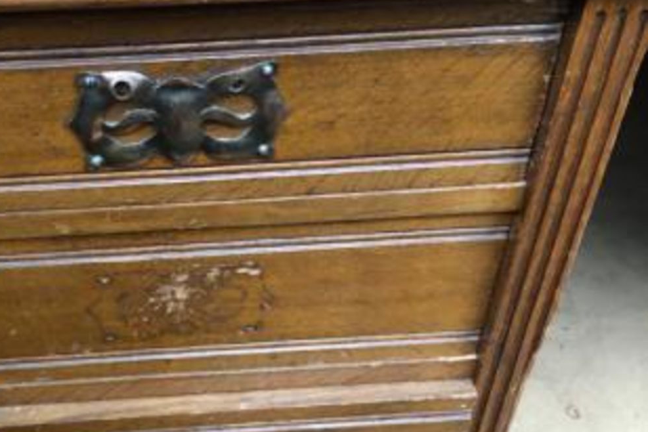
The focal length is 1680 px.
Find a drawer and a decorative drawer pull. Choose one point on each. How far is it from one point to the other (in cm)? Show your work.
Drawer: pixel (39, 92), depth ≈ 75.5 cm
Decorative drawer pull: pixel (176, 117), depth ≈ 76.1 cm
Offset in the image plane ≈ 6.3 cm
Depth offset = 76.1 - 75.5 = 0.6 cm
Distance = sqrt(offset in the image plane^2 + depth offset^2) = sqrt(6.3^2 + 0.6^2) = 6.3 cm
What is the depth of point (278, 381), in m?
0.89
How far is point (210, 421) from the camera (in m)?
0.90
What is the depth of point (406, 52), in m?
0.76
